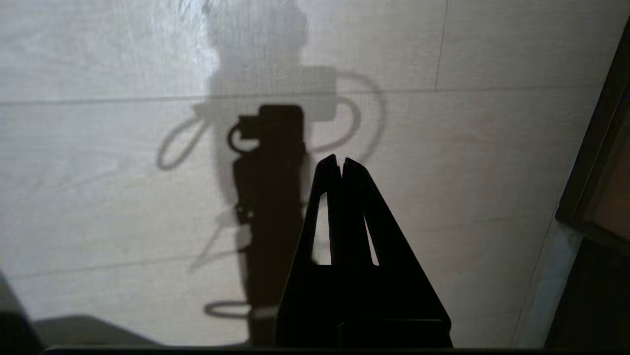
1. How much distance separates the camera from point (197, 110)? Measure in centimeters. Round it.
Roughly 34 cm.
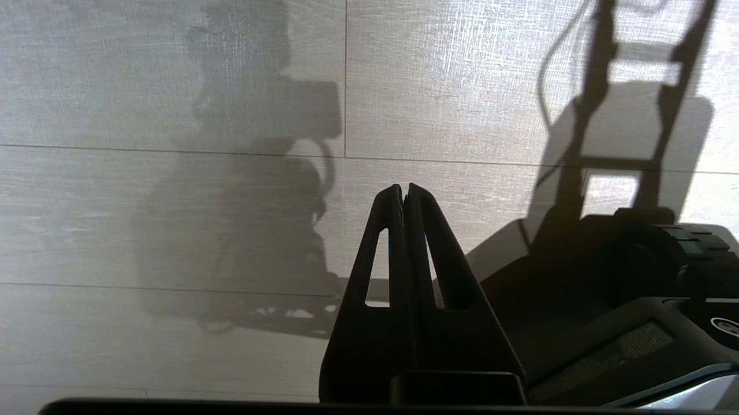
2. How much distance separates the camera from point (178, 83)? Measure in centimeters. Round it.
Roughly 40 cm.
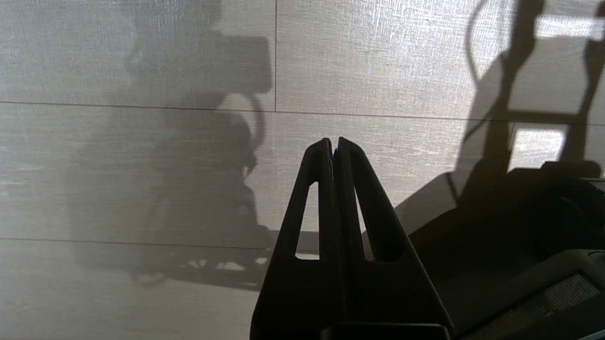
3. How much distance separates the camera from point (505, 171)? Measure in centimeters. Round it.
Roughly 46 cm.
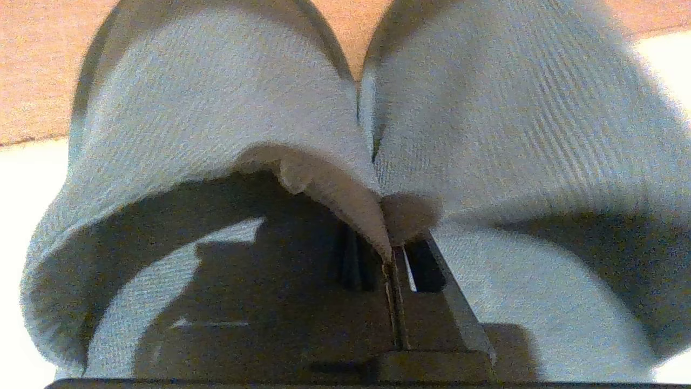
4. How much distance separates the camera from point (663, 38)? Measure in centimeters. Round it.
Roughly 22 cm.
